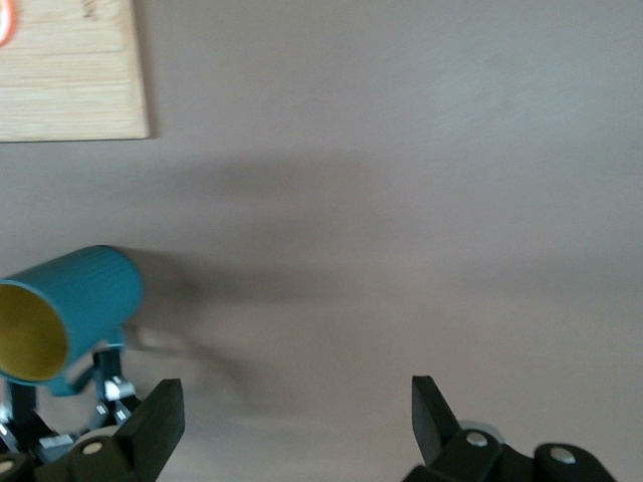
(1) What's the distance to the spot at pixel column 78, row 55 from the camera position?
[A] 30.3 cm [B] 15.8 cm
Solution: [A]
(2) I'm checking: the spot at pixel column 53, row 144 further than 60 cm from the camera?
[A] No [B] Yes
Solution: [A]
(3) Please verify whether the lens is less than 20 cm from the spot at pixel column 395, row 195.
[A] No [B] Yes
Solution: [A]
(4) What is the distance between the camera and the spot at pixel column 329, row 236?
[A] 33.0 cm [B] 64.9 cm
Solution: [A]
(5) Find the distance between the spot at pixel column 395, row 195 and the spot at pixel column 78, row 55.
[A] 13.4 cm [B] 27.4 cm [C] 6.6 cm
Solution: [B]
